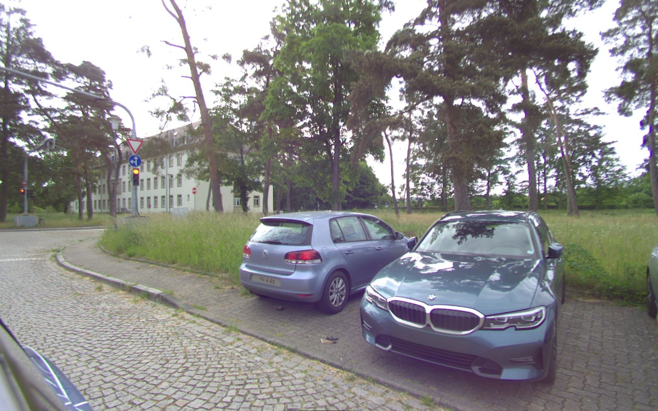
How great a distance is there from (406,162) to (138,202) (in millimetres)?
53031

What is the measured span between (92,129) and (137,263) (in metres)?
28.8

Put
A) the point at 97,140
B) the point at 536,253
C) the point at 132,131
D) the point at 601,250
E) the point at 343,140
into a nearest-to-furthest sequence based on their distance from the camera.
the point at 536,253
the point at 601,250
the point at 343,140
the point at 97,140
the point at 132,131

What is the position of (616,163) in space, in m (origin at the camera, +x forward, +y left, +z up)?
(79.51, -68.02, 9.28)

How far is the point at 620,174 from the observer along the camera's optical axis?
258 feet

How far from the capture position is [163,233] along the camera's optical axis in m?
10.1

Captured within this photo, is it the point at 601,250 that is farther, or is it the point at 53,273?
the point at 53,273

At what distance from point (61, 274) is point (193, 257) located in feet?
12.3

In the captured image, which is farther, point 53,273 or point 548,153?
point 548,153

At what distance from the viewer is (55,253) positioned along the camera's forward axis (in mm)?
12608

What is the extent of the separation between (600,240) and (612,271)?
1.71 ft

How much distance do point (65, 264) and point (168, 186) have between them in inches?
2194

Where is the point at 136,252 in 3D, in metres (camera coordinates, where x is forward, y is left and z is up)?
(10.04, 5.51, -1.39)

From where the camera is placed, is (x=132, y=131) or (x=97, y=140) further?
(x=132, y=131)

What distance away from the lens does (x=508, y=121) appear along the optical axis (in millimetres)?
10558

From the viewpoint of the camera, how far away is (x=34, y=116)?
107 feet

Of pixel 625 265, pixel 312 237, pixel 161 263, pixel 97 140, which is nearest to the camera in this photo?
pixel 312 237

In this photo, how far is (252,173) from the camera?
32.0 m

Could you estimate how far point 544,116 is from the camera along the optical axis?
34.4ft

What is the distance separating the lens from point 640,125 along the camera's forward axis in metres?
39.7

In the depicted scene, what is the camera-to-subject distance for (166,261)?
8830 millimetres

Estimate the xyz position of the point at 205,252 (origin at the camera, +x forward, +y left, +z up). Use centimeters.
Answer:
(852, 295, -117)

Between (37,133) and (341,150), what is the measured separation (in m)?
28.3
